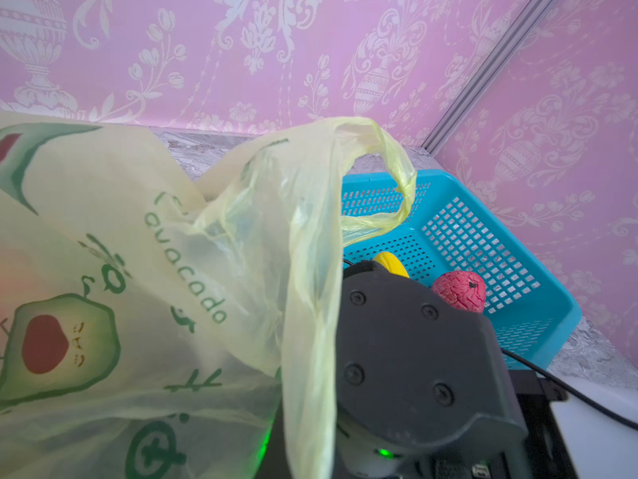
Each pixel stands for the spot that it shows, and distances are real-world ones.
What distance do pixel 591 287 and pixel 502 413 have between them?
2.483 feet

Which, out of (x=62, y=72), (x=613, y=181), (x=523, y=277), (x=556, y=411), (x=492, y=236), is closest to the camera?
(x=556, y=411)

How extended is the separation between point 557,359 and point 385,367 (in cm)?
54.3

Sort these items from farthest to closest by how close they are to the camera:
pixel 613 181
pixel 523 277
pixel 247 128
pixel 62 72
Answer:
1. pixel 613 181
2. pixel 247 128
3. pixel 523 277
4. pixel 62 72

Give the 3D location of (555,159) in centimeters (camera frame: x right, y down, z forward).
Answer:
(53.3, -17.1, 64.3)

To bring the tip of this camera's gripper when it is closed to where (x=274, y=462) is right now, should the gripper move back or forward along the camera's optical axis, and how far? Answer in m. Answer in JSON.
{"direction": "back", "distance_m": 0.035}

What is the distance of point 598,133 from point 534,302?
42.4cm

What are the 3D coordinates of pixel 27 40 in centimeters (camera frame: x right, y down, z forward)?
(-35.2, -22.4, 29.7)

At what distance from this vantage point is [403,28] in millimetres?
522

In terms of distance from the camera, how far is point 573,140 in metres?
0.615

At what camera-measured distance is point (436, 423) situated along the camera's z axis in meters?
0.081

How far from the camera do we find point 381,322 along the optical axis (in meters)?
0.101

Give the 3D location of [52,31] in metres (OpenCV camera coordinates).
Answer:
(-0.326, -0.237, 0.302)

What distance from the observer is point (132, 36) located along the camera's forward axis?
0.340 meters

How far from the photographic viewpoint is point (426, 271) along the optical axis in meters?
0.477

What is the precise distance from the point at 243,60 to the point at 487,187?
0.680 metres

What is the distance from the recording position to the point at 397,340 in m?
0.098

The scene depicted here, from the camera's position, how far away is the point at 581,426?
13.1 cm

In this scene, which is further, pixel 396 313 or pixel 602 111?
pixel 602 111

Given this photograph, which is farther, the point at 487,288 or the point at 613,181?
the point at 613,181

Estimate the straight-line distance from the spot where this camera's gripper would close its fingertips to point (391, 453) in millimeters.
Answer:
32

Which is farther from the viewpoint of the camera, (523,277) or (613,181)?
(613,181)

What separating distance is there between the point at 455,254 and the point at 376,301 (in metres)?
0.450

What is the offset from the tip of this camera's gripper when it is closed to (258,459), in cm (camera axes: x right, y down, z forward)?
(-2.0, 4.2, 2.5)

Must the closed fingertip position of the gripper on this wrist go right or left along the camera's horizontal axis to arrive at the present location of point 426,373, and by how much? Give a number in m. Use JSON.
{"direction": "right", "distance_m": 0.042}

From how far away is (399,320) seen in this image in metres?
0.102

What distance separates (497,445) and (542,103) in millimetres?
799
